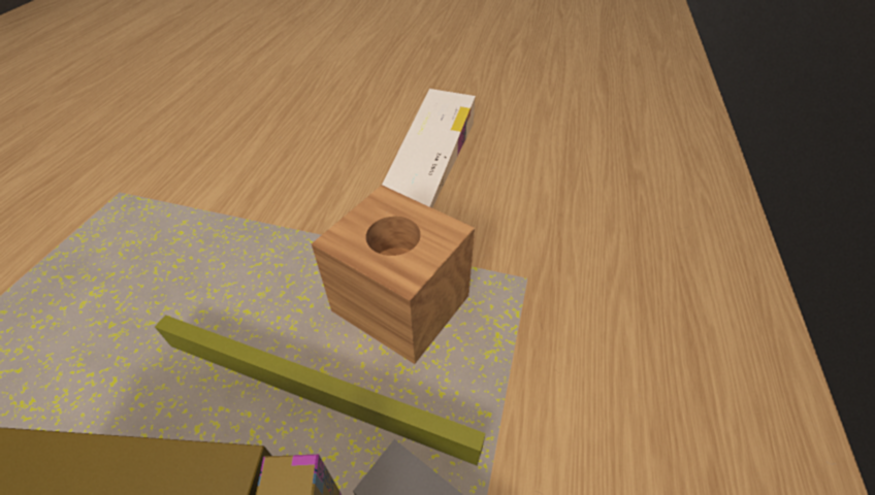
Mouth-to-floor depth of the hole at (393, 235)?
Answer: 3 cm
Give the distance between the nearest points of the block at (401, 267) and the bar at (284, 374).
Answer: 4 cm
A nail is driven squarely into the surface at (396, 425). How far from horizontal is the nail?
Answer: 0 degrees
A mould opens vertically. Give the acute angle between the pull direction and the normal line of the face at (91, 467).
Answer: 0 degrees
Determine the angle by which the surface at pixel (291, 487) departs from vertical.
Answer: 90 degrees
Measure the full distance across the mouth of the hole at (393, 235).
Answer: 3 cm
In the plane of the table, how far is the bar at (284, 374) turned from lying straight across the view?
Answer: 21 degrees
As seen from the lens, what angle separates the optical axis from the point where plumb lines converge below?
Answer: 42 degrees
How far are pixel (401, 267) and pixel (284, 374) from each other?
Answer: 9 cm
